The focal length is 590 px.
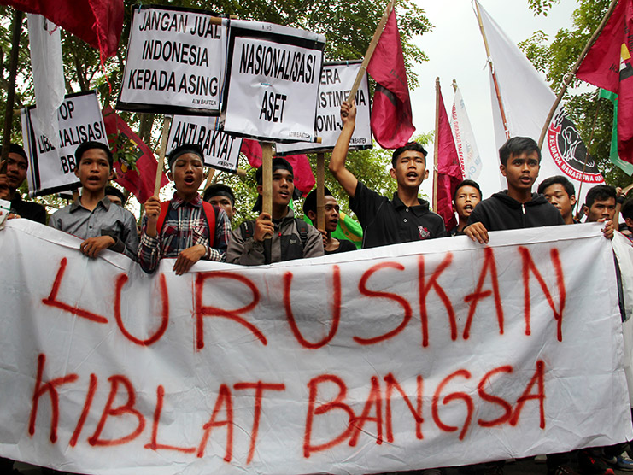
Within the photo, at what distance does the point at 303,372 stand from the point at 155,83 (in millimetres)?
2116

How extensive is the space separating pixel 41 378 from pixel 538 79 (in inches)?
214

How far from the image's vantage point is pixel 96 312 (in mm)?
3200

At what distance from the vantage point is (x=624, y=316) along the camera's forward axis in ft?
11.6

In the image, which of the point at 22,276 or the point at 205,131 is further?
the point at 205,131

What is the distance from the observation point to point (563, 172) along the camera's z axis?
631 cm

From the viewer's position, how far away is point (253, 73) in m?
3.58

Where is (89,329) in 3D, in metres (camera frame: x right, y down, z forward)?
(-1.22, 0.49, 3.17)

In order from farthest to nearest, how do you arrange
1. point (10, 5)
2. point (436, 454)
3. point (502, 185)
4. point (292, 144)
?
point (502, 185), point (292, 144), point (10, 5), point (436, 454)

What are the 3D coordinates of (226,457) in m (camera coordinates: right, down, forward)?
(-0.45, 1.11, 3.00)

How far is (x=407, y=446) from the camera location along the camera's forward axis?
307 centimetres

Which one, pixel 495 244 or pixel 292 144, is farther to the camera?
pixel 292 144

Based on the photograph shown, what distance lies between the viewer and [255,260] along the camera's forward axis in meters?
3.36

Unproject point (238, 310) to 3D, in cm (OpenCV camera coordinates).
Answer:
(-43, 40, 325)

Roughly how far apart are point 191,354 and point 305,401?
2.15 ft

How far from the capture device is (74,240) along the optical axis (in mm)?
3273

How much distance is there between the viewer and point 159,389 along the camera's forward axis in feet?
10.2

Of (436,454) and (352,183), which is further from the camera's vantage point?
(352,183)

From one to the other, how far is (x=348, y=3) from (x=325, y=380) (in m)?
11.8

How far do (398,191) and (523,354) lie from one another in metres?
1.35

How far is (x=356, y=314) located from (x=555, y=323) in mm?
1083

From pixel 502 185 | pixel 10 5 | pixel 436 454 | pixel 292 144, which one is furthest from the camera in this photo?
pixel 502 185

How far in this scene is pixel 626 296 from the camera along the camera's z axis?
11.6 feet
